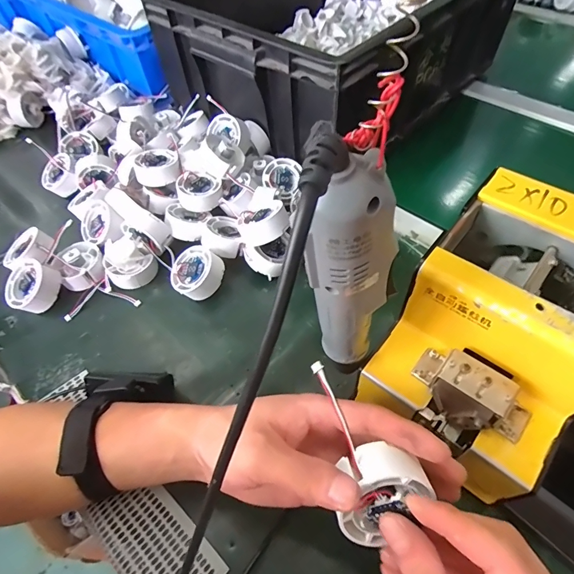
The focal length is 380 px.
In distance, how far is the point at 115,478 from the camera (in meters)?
0.265

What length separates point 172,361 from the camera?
377 mm

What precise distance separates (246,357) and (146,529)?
159 millimetres

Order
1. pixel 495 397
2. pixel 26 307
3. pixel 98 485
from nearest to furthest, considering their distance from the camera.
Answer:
1. pixel 495 397
2. pixel 98 485
3. pixel 26 307

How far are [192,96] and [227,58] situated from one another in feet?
0.416

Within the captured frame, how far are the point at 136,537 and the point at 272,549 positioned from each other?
10.6 centimetres

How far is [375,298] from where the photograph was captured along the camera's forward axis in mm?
205

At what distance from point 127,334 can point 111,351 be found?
2.3cm

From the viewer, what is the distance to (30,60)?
2.051ft

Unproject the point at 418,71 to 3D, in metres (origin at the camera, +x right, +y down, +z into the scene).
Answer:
(0.174, -0.285, 0.505)

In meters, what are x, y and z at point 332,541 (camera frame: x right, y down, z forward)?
(0.034, 0.189, 0.284)

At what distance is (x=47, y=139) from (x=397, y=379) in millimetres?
705

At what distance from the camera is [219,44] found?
44.8cm

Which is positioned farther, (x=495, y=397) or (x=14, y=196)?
(x=14, y=196)

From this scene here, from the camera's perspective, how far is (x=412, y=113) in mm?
553

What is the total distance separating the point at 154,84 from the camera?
2.074 feet

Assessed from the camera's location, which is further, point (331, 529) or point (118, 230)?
point (118, 230)

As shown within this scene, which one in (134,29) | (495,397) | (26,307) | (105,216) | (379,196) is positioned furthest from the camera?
(134,29)

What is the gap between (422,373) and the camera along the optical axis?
26.9 centimetres

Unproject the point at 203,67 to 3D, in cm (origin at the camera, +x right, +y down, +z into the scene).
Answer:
(-11.3, -29.7, 51.8)

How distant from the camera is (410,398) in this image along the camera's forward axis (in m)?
0.266

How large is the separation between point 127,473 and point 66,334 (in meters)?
0.203

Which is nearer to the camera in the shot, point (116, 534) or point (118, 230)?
point (116, 534)
